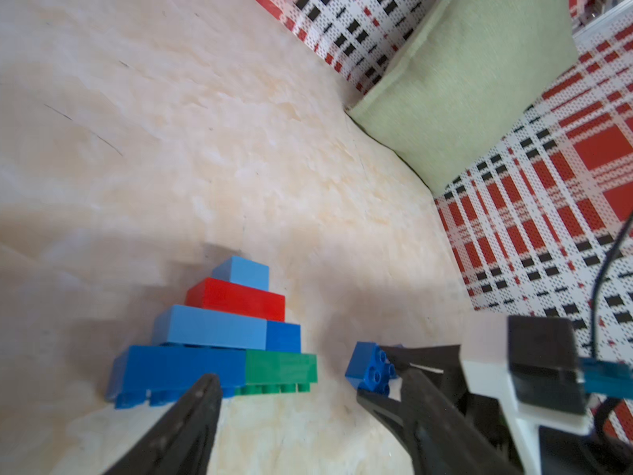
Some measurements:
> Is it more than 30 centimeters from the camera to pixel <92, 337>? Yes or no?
No.
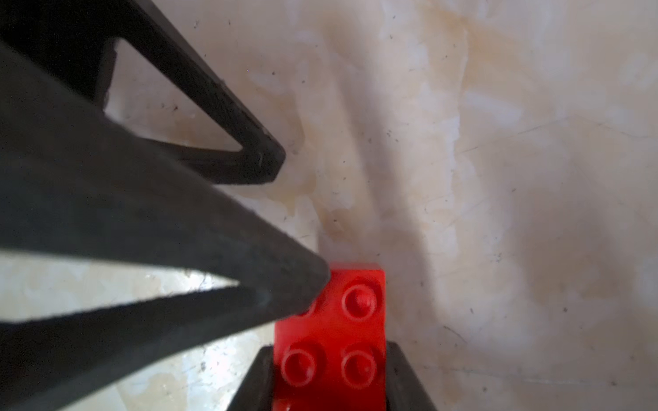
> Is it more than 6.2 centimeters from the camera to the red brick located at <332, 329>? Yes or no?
Yes.
